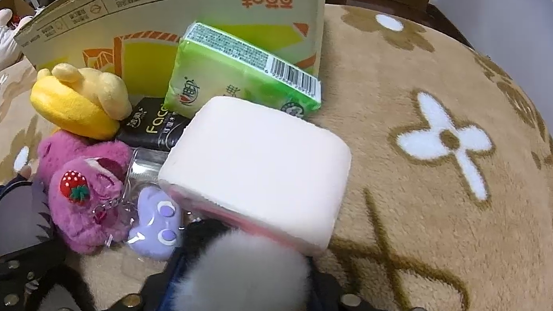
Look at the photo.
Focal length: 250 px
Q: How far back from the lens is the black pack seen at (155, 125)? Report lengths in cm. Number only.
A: 14.8
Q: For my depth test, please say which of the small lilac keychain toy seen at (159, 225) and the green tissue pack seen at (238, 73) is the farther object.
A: small lilac keychain toy
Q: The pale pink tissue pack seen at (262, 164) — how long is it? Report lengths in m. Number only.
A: 0.074
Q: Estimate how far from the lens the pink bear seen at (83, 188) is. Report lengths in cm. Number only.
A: 10.7
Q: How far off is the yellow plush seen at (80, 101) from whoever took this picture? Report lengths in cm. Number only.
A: 11.6
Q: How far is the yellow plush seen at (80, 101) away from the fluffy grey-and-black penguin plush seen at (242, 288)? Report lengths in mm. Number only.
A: 135
